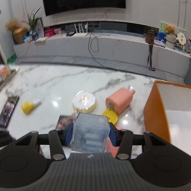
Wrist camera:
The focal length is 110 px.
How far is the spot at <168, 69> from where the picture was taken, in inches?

45.9 in.

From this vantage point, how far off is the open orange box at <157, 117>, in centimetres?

21.1 cm.

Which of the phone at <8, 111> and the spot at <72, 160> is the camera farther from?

The phone at <8, 111>.

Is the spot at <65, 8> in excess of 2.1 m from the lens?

No.

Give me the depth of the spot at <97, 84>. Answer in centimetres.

43.3 cm.

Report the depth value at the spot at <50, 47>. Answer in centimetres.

155.0 cm.

